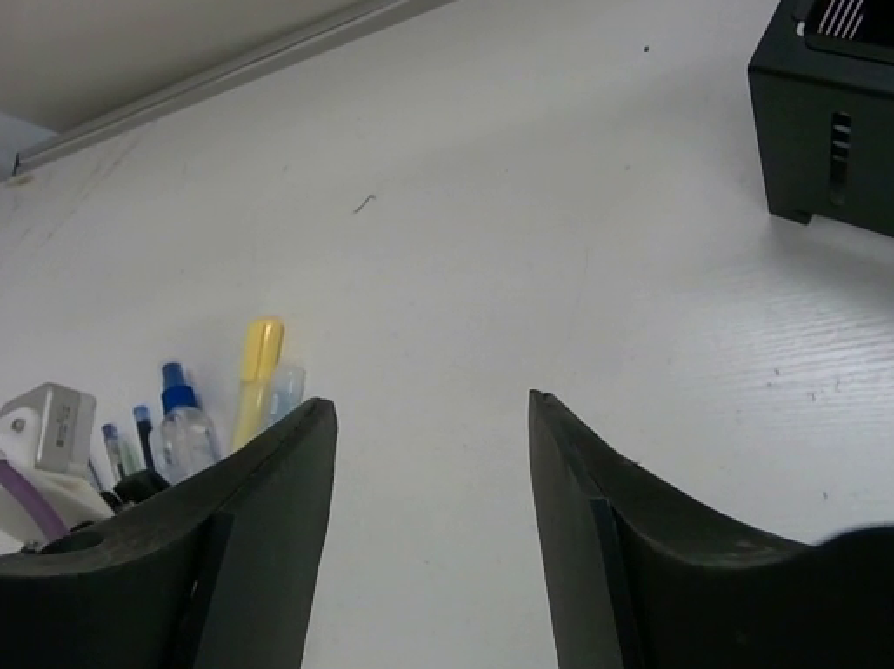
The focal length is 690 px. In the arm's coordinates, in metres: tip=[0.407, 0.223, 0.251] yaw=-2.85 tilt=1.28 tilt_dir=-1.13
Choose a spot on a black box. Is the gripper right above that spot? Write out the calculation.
Black box: pixel (882, 138)
Going straight down, the gripper lands at: (660, 504)
Offset right in the picture: about 0.112 m
Offset up in the picture: about 0.106 m
Picture right, in the arm's axes = (cos(yaw), sin(yaw)) = (cos(-2.85), sin(-2.85)) = (-0.958, -0.287)
Picture up, in the arm's axes = (-sin(yaw), cos(yaw)) = (0.287, -0.958)
Move = offset right * picture right + offset up * picture up = 0.112 * (-0.958, -0.287) + 0.106 * (0.287, -0.958) = (-0.077, -0.134) m
Goal = tip + move = (0.407, 0.223) + (-0.077, -0.134) = (0.330, 0.089) m
Length of the move = sqrt((-0.077)^2 + (-0.134)^2) = 0.155 m
Lined up (within 0.02 m)? 0.155 >= 0.02, so no
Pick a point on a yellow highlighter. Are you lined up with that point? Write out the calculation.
Yellow highlighter: pixel (265, 332)
Going straight down, the gripper lands at: (660, 504)
Offset right in the picture: about -0.243 m
Offset up in the picture: about 0.126 m
Picture right, in the arm's axes = (cos(yaw), sin(yaw)) = (cos(-2.85), sin(-2.85)) = (-0.958, -0.287)
Picture up, in the arm's axes = (-sin(yaw), cos(yaw)) = (0.287, -0.958)
Move = offset right * picture right + offset up * picture up = -0.243 * (-0.958, -0.287) + 0.126 * (0.287, -0.958) = (0.269, -0.051) m
Goal = tip + move = (0.407, 0.223) + (0.269, -0.051) = (0.676, 0.172) m
Length of the move = sqrt(0.269^2 + (-0.051)^2) = 0.274 m
Lined up (within 0.02 m)? 0.274 >= 0.02, so no
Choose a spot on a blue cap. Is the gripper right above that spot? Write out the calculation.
Blue cap: pixel (176, 390)
Going straight down, the gripper lands at: (660, 504)
Offset right in the picture: about -0.315 m
Offset up in the picture: about 0.095 m
Picture right, in the arm's axes = (cos(yaw), sin(yaw)) = (cos(-2.85), sin(-2.85)) = (-0.958, -0.287)
Picture up, in the arm's axes = (-sin(yaw), cos(yaw)) = (0.287, -0.958)
Move = offset right * picture right + offset up * picture up = -0.315 * (-0.958, -0.287) + 0.095 * (0.287, -0.958) = (0.329, -0.001) m
Goal = tip + move = (0.407, 0.223) + (0.329, -0.001) = (0.736, 0.222) m
Length of the move = sqrt(0.329^2 + (-0.001)^2) = 0.329 m
Lined up (within 0.02 m)? 0.329 >= 0.02, so no
